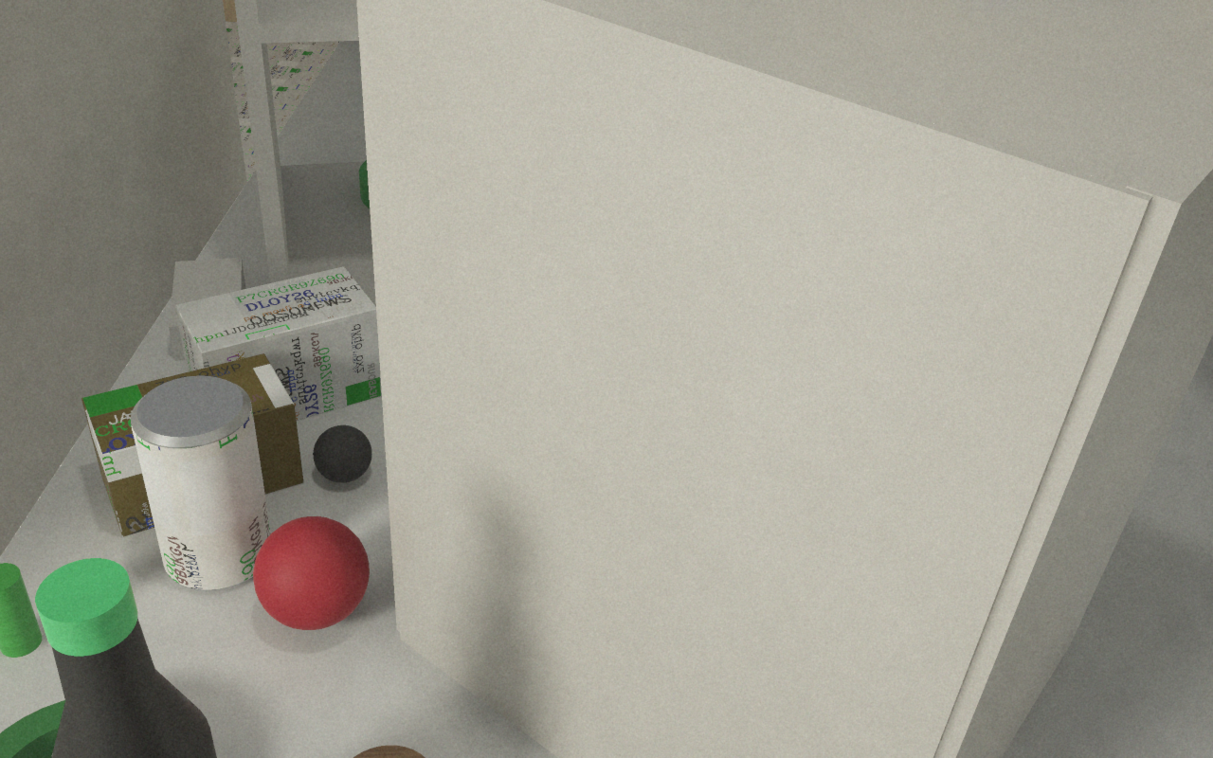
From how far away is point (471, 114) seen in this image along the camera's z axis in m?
0.438

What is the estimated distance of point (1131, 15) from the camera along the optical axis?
42.2 cm

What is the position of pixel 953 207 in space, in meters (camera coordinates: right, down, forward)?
(0.101, -0.050, 0.326)

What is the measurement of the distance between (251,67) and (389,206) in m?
0.347

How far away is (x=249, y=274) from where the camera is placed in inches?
39.14

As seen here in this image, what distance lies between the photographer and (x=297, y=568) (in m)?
0.634

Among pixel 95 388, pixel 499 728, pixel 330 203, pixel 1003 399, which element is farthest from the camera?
pixel 95 388

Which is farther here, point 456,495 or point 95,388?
point 95,388

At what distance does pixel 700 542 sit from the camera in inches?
18.15

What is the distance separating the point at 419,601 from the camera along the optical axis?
2.091ft

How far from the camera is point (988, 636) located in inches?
15.39

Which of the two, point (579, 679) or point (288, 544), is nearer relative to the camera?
point (579, 679)

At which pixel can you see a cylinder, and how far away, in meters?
(16, 615), 0.628 meters

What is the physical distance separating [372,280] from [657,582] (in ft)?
1.834

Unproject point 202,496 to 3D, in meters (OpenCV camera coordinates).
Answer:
(-0.232, 0.068, 0.645)

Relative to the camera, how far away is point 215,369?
29.99 inches

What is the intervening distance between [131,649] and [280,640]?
27.6 centimetres

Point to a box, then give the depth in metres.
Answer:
[294,336], 0.792 metres

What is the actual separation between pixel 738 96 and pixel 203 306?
1.831 feet
